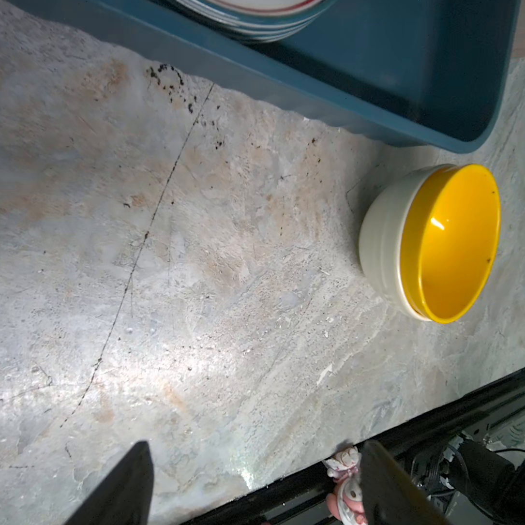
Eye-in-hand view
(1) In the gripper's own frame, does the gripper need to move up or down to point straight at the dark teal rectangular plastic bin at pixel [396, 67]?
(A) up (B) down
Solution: A
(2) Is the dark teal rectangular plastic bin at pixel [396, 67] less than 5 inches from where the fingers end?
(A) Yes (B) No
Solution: B
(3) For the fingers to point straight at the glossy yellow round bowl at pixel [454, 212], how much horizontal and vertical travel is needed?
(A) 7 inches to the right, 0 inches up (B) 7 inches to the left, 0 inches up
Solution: A
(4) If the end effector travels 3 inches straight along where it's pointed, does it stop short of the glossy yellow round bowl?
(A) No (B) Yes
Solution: B
